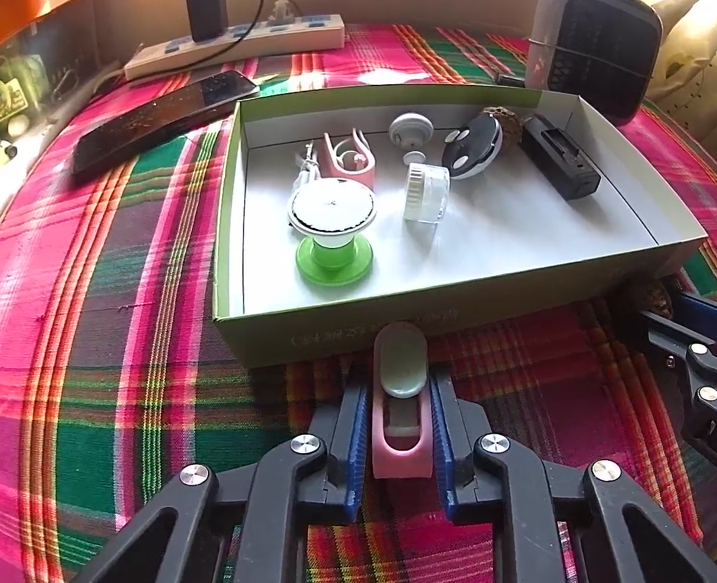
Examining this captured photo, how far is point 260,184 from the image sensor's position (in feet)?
0.617

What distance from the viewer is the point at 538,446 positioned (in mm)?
114

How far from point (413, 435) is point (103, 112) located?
403 millimetres

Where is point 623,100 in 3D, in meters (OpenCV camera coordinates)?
(0.225, -0.166, 0.222)

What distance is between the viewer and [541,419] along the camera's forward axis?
0.120 meters

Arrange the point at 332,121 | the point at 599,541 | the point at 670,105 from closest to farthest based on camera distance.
the point at 599,541
the point at 332,121
the point at 670,105

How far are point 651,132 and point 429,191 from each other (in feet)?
1.084

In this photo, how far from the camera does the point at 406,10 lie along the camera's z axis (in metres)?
0.409

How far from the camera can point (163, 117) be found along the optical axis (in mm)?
227

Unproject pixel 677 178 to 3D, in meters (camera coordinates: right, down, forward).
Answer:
(0.282, -0.100, 0.221)

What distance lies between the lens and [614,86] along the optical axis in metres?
0.215

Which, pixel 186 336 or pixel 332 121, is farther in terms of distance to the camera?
pixel 332 121

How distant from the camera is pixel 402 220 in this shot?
174 mm

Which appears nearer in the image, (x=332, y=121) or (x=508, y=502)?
(x=508, y=502)

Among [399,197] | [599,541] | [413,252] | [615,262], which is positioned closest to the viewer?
[599,541]

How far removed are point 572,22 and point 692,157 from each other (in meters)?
0.224

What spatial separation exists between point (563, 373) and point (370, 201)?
0.105 m

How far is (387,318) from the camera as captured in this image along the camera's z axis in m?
0.118

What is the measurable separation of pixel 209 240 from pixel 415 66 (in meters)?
0.264

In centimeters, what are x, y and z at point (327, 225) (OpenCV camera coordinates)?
(-1.1, -2.3, 12.7)

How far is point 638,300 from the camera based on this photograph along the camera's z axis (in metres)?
0.127

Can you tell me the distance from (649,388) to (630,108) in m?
0.254
